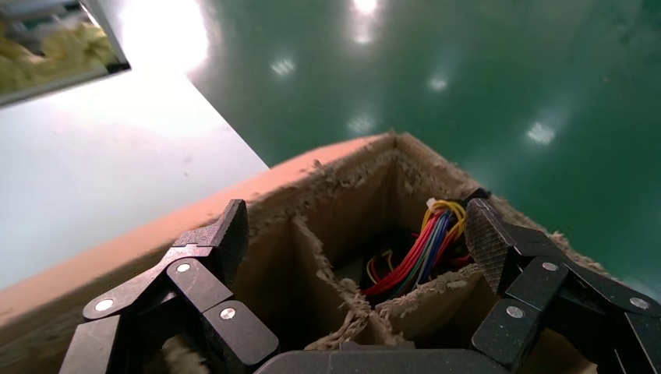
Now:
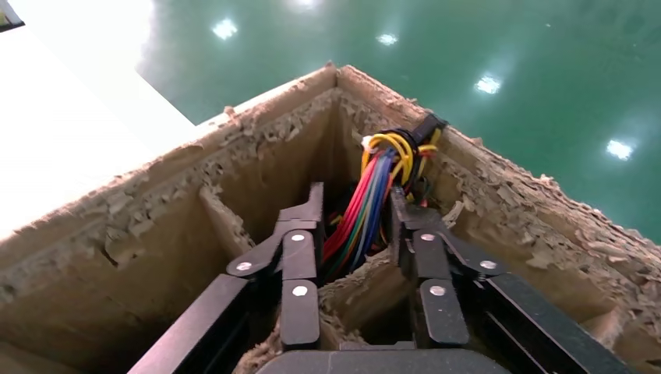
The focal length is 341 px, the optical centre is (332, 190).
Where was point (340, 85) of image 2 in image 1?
[398, 147]
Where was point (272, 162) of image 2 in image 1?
[341, 201]
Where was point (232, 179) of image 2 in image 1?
[313, 212]
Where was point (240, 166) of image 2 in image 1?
[319, 203]
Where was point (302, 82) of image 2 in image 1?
[370, 144]
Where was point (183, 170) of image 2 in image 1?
[283, 203]
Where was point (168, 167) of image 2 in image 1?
[275, 200]
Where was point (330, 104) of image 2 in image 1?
[390, 161]
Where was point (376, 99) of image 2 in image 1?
[426, 161]
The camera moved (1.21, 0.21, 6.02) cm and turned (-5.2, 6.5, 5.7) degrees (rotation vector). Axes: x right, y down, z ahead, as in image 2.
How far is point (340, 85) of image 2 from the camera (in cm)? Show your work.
In image 1: (398, 147)
Lens distortion: small
With the camera's turn undone = (398, 147) rotated by (5.2, -6.5, -5.7) degrees = (353, 112)
Shift in y = 112 - 85 = 27 px
Pixels from centre = 112 - 190 = -78 px
Depth = (focal length · move down - pixels from centre · move ahead) / shift = (341 · 0.21 - (-78) · 6.02) / 27 = (71.61 - (-469.56)) / 27 = 541.17 / 27 = 20.0 cm
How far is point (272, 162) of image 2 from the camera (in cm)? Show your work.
In image 1: (341, 201)
Lens distortion: small
With the camera's turn undone = (341, 201) rotated by (5.2, -6.5, -5.7) degrees = (302, 171)
Shift in x = 302 - 272 = 30 px
Pixels from centre = 302 - 332 = -30 px
Depth = (focal length · move right - pixels from centre · move ahead) / shift = (341 · 1.21 - (-30) · 6.02) / 30 = (412.61 - (-180.6)) / 30 = 593.21 / 30 = 19.8 cm
